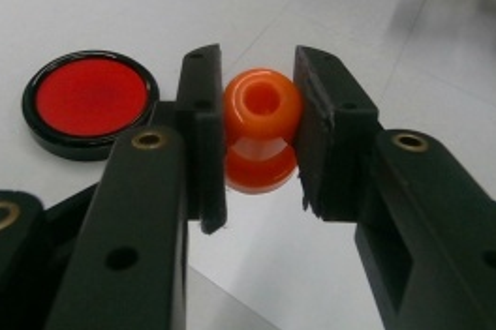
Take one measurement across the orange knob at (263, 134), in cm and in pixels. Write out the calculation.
True size ~ 3.1 cm
Endpoints: (263, 70), (263, 192)
Size in the image = 192 - 70 = 122 px
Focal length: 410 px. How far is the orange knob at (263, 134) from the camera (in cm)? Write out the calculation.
Distance from the camera = focal length * true size / size in the image = 410 * 3.1 / 122 = 10.4 cm
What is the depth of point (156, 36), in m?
0.268
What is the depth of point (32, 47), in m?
0.245
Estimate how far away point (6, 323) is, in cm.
4.8
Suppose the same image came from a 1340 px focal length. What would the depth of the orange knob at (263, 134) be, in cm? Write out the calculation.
Distance from the camera = focal length * true size / size in the image = 1340 * 3.1 / 122 = 34.0 cm
